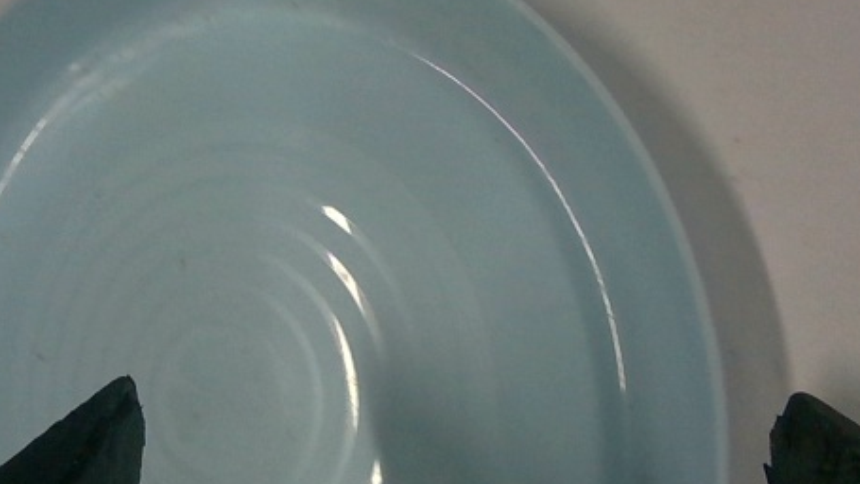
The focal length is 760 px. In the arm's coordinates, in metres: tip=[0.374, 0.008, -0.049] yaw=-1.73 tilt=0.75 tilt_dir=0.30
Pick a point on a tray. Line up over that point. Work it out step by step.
Tray: at (280, 316)
Going straight down, the gripper lands at: (505, 396)
Offset right in the picture ≈ -0.043 m
Offset up in the picture ≈ 0.013 m
Picture right, in the arm's axes = (cos(yaw), sin(yaw)) = (cos(-1.73), sin(-1.73)) = (-0.159, -0.987)
Picture up, in the arm's axes = (-sin(yaw), cos(yaw)) = (0.987, -0.159)
Move = offset right × picture right + offset up × picture up = -0.043 × (-0.159, -0.987) + 0.013 × (0.987, -0.159) = (0.020, 0.040) m
Target = tip + move = (0.374, 0.008) + (0.020, 0.040) = (0.394, 0.048) m
Length of the move = √(0.020² + 0.040²) = 0.045 m
Lined up before moving (within 0.02 m)? 0.045 ≥ 0.02, so no
